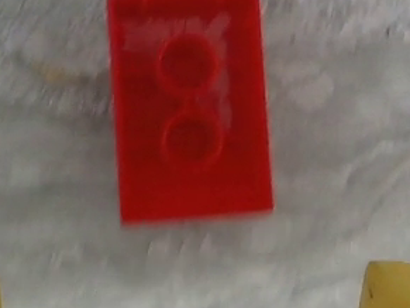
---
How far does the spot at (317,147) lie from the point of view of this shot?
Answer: approximately 14.1 cm
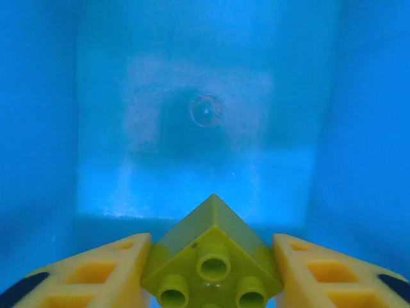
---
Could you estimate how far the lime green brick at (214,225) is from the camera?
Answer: approximately 7.3 cm
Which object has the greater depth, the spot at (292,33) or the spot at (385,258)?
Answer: the spot at (292,33)
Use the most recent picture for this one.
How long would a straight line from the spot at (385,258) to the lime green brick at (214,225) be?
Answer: approximately 6.4 cm
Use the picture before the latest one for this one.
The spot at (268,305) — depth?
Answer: approximately 14.4 cm
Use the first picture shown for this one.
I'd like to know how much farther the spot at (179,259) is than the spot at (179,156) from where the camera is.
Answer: approximately 2.4 cm
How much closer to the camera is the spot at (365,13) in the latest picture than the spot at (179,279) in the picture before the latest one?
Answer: 3.2 cm
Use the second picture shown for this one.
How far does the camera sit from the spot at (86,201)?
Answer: approximately 12.7 cm
